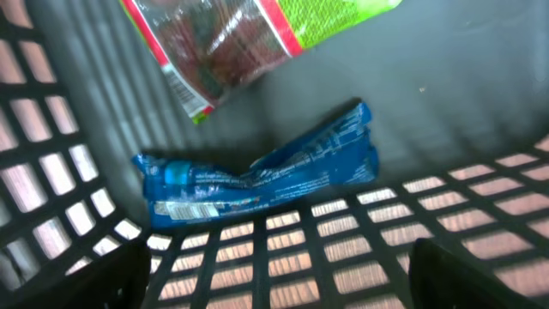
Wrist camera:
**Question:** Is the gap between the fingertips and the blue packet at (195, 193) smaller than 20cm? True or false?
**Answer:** True.

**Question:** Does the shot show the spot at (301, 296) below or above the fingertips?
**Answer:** Below.

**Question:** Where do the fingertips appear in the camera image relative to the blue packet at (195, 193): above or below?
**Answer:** Below.

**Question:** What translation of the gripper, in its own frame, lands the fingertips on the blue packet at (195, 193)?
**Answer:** Left 5.5cm; down 3.6cm; forward 9.0cm.

